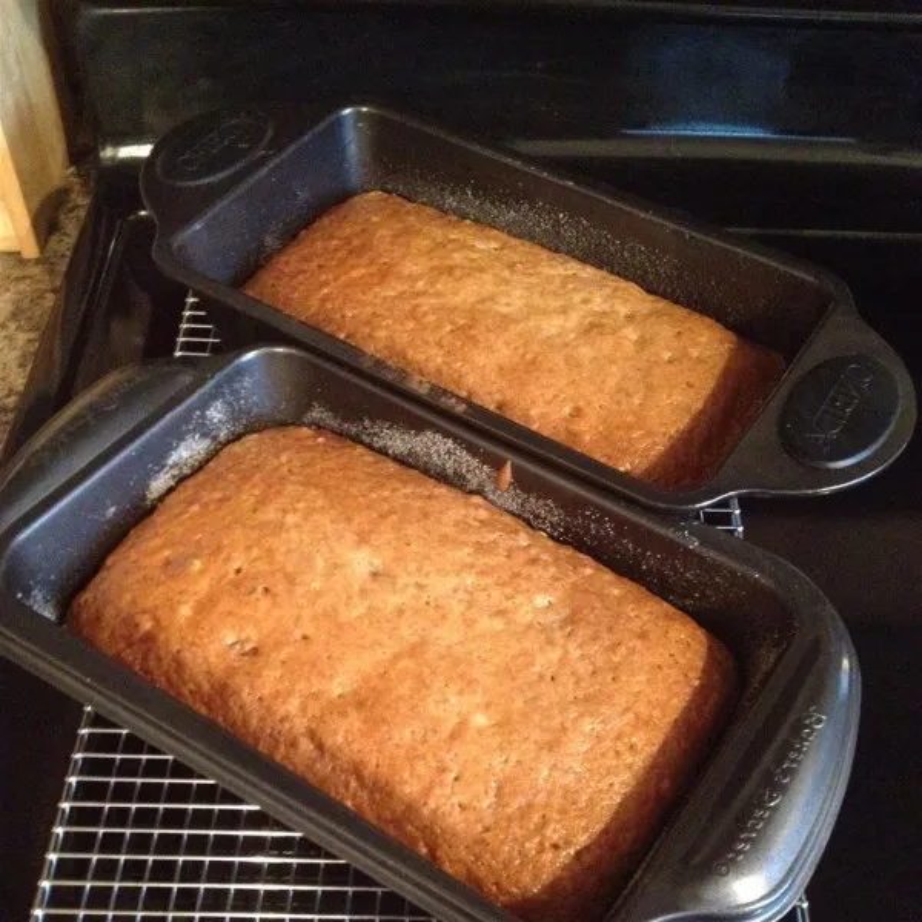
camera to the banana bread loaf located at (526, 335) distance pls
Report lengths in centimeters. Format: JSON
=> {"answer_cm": 66.6}
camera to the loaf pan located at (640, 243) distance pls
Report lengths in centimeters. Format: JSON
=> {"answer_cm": 68.6}
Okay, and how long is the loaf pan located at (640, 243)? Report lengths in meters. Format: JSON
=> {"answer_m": 0.301}
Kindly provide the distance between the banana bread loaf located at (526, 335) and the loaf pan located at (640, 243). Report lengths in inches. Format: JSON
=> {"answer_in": 2.4}
